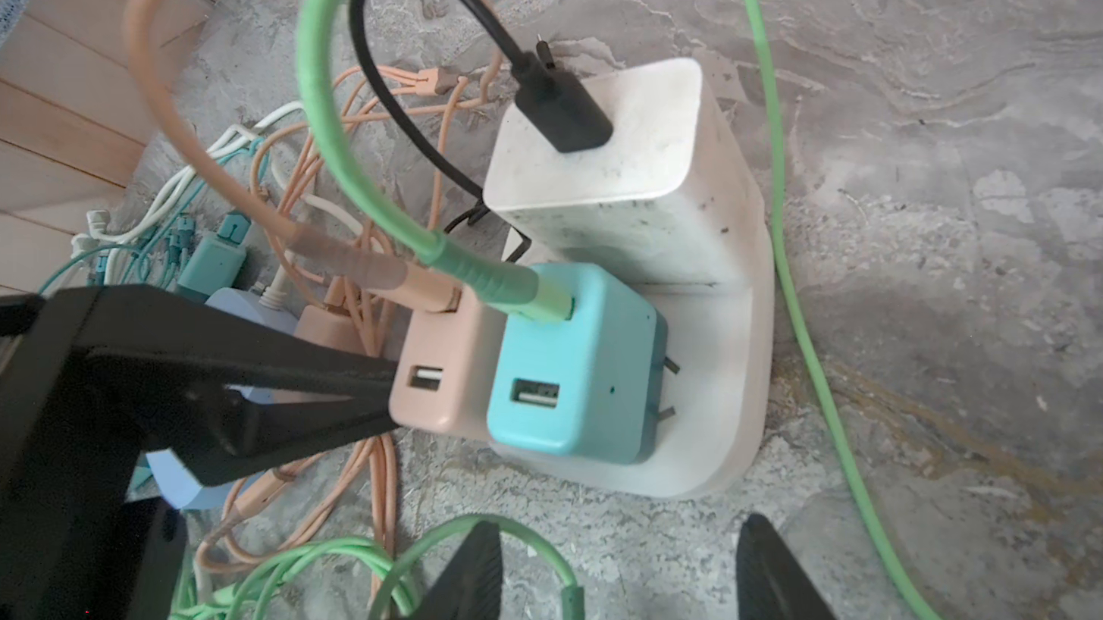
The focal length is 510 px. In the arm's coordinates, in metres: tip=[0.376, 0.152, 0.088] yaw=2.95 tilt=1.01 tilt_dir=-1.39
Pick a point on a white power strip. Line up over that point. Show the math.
White power strip: at (710, 433)
Where the gripper would land: (728, 530)
Offset right in the picture ≈ 0.010 m (as if seen from straight overhead; perspective puts the point's pixel left of the landing spot)
Offset up in the picture ≈ 0.021 m
Picture right, in the arm's axes = (cos(yaw), sin(yaw)) = (cos(2.95), sin(2.95)) = (-0.982, 0.190)
Picture up, in the arm's axes = (-sin(yaw), cos(yaw)) = (-0.190, -0.982)
Move = offset right × picture right + offset up × picture up = 0.010 × (-0.982, 0.190) + 0.021 × (-0.190, -0.982) = (-0.014, -0.019) m
Target = tip + move = (0.376, 0.152) + (-0.014, -0.019) = (0.362, 0.133) m
Distance to move = √((-0.014)² + (-0.019)²) = 0.024 m
Lined up to begin with (within 0.02 m)? 0.024 ≥ 0.02, so no
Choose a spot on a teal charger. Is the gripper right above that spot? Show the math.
Teal charger: at (578, 363)
Where the gripper would land: (728, 530)
Offset right in the picture ≈ -0.004 m
Offset up in the picture ≈ 0.032 m
Picture right, in the arm's axes = (cos(yaw), sin(yaw)) = (cos(2.95), sin(2.95)) = (-0.982, 0.190)
Picture up, in the arm's axes = (-sin(yaw), cos(yaw)) = (-0.190, -0.982)
Move = offset right × picture right + offset up × picture up = -0.004 × (-0.982, 0.190) + 0.032 × (-0.190, -0.982) = (-0.002, -0.032) m
Target = tip + move = (0.376, 0.152) + (-0.002, -0.032) = (0.374, 0.120) m
Distance to move = √((-0.002)² + (-0.032)²) = 0.032 m
Lined up (within 0.02 m)? 0.032 ≥ 0.02, so no
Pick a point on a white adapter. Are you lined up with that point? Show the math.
White adapter: at (650, 136)
Where the gripper would land: (728, 530)
Offset right in the picture ≈ 0.020 m (as if seen from straight overhead; perspective puts the point's pixel left of the landing spot)
Offset up in the picture ≈ 0.070 m
Picture right, in the arm's axes = (cos(yaw), sin(yaw)) = (cos(2.95), sin(2.95)) = (-0.982, 0.190)
Picture up, in the arm's axes = (-sin(yaw), cos(yaw)) = (-0.190, -0.982)
Move = offset right × picture right + offset up × picture up = 0.020 × (-0.982, 0.190) + 0.070 × (-0.190, -0.982) = (-0.033, -0.065) m
Target = tip + move = (0.376, 0.152) + (-0.033, -0.065) = (0.343, 0.087) m
Distance to move = √((-0.033)² + (-0.065)²) = 0.073 m
Lined up (within 0.02 m)? 0.073 ≥ 0.02, so no
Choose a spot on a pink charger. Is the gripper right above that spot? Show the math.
Pink charger: at (440, 363)
Where the gripper would land: (728, 530)
Offset right in the picture ≈ -0.043 m
Offset up in the picture ≈ 0.037 m
Picture right, in the arm's axes = (cos(yaw), sin(yaw)) = (cos(2.95), sin(2.95)) = (-0.982, 0.190)
Picture up, in the arm's axes = (-sin(yaw), cos(yaw)) = (-0.190, -0.982)
Move = offset right × picture right + offset up × picture up = -0.043 × (-0.982, 0.190) + 0.037 × (-0.190, -0.982) = (0.035, -0.045) m
Target = tip + move = (0.376, 0.152) + (0.035, -0.045) = (0.411, 0.107) m
Distance to move = √(0.035² + (-0.045)²) = 0.057 m
Lined up (within 0.02 m)? 0.057 ≥ 0.02, so no
